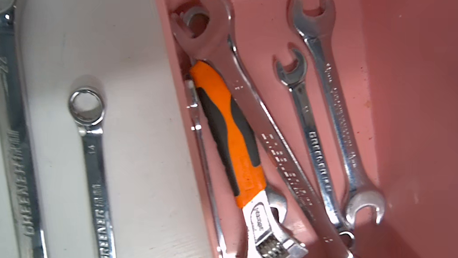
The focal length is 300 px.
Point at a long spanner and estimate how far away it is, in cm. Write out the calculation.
Position in the image: (313, 27)
Edges: (312, 15), (362, 208)
Span in the image = sqrt((362 - 312)^2 + (208 - 15)^2) = 199 px
True span ≈ 14.0 cm
Distance from the camera = focal length * true span / span in the image = 300 * 14.0 / 199 = 21.1 cm
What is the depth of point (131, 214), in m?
0.210
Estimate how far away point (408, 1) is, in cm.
17.6
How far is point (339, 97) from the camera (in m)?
0.219
